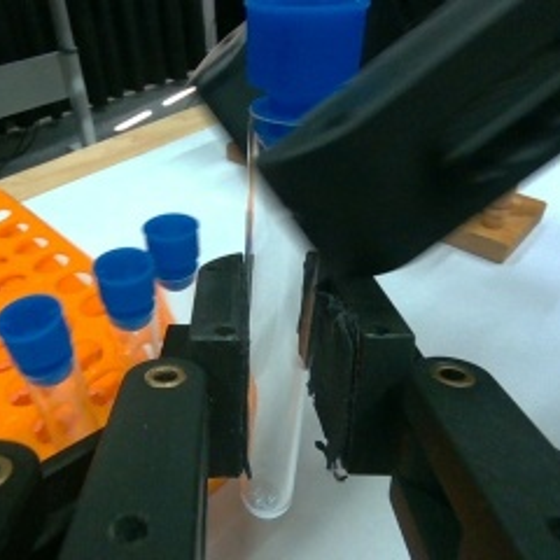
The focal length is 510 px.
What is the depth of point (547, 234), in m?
0.338
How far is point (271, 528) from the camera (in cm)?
19.4
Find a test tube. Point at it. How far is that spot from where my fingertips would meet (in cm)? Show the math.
Where the fingertips would meet: pixel (274, 314), depth ≈ 11.4 cm
Test tube: pixel (122, 267), depth ≈ 13.6 cm
Ahead = object depth − fingertip depth = 13.6 − 11.4 = 2.2 cm
Right of the fingertips ≈ -3.9 cm
Down from the fingertips ≈ -1.1 cm
Distance = √(ahead² + right² + down²) = √(2.2² + (-3.9)² + (-1.1)²) = 4.6 cm
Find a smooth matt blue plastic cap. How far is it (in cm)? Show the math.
Position in the image: (29, 325)
Edges: (22, 300), (50, 384)
Span in pixels = √((50 − 22)² + (384 − 300)²) = 89 px
Real span ≈ 2.2 cm
Distance from the camera = focal length × real span ÷ span in pixels = 510 × 2.2 ÷ 89 = 12.6 cm
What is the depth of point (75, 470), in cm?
7.0
